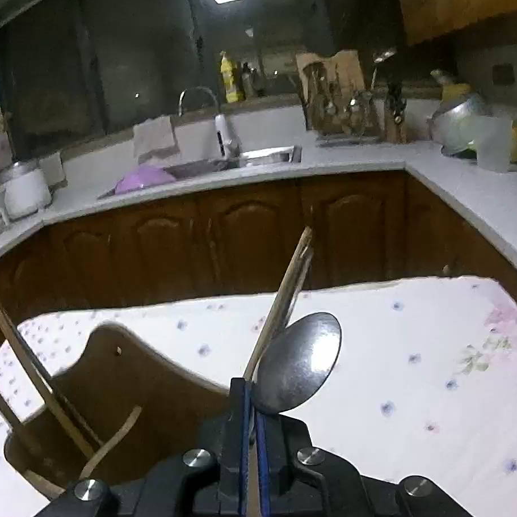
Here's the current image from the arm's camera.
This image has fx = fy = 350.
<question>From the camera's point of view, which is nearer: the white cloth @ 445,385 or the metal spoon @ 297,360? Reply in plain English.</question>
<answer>Of the white cloth @ 445,385 and the metal spoon @ 297,360, nearest the camera position is the metal spoon.</answer>
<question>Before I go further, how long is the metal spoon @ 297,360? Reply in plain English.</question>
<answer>The estimate for the length of the metal spoon @ 297,360 is 37 millimeters.</answer>
